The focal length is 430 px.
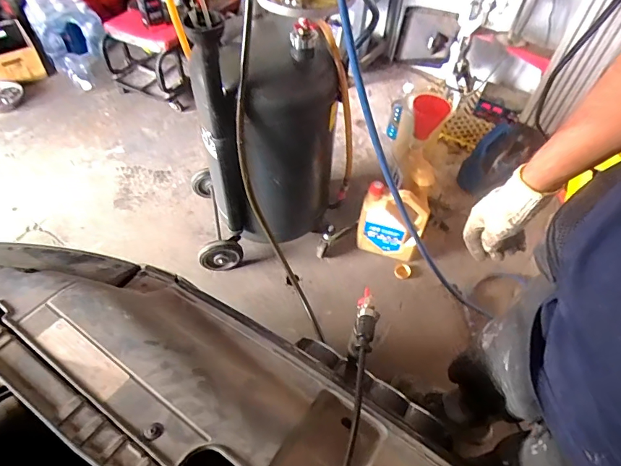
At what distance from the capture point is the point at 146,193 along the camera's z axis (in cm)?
183.9

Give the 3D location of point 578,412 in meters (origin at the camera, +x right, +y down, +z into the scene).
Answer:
(0.259, 0.173, 0.414)

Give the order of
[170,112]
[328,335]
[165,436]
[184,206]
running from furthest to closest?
1. [170,112]
2. [184,206]
3. [328,335]
4. [165,436]

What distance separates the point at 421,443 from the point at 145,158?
186.0 cm

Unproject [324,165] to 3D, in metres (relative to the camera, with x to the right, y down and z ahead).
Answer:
(0.041, -0.204, 1.292)

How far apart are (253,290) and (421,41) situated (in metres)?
1.313

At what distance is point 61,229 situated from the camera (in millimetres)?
1712

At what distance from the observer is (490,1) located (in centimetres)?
166.3

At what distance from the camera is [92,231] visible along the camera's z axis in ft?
5.464

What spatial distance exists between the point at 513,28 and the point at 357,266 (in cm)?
113.1

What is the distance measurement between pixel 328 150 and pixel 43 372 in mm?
903

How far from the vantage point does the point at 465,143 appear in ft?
6.157

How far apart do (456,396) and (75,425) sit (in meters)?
0.835

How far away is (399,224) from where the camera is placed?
1.365 metres

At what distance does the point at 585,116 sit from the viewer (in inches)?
17.91

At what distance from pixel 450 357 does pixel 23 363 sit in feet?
3.590

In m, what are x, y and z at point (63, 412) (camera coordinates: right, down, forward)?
(-0.295, 0.214, 0.513)

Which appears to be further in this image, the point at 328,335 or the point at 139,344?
the point at 328,335

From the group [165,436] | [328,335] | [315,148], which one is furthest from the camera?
[328,335]

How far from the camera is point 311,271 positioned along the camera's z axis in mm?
1457

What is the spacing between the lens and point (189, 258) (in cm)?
154.6

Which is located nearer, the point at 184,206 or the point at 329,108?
the point at 329,108
